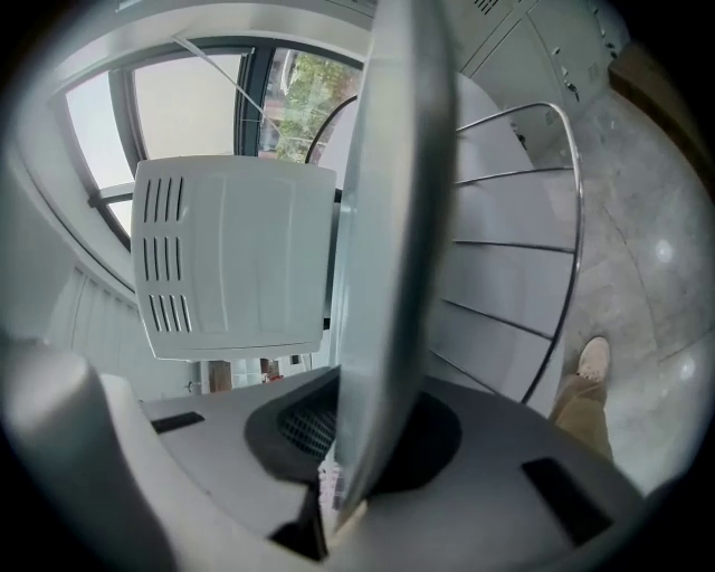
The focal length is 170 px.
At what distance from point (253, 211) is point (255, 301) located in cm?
10.0

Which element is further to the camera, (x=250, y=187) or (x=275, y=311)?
(x=275, y=311)

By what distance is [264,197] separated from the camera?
15.5 centimetres

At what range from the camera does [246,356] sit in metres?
0.192

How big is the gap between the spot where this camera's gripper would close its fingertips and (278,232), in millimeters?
149

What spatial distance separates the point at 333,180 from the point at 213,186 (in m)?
0.133

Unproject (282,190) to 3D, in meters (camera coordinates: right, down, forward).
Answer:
(-0.080, -0.100, 0.161)

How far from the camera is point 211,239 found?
0.466ft

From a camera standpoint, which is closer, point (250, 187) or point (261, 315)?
point (250, 187)

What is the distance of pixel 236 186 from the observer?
139 mm

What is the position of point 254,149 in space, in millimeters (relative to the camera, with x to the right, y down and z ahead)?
(-611, -798, 760)

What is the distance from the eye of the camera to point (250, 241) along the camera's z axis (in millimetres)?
162

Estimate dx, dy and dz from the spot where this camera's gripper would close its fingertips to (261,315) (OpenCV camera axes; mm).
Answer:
(-108, -12, 81)

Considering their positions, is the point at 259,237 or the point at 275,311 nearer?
the point at 259,237

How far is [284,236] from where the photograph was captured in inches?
6.95

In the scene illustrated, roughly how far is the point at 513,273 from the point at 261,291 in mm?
219

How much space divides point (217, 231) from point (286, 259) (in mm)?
82

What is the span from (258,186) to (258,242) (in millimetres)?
61

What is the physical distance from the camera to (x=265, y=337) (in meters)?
0.197

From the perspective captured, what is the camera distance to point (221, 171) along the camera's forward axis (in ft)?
0.418

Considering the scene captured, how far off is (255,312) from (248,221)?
0.104m

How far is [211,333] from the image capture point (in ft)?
0.538

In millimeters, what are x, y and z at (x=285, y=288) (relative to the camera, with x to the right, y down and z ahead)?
(-85, 8, 193)
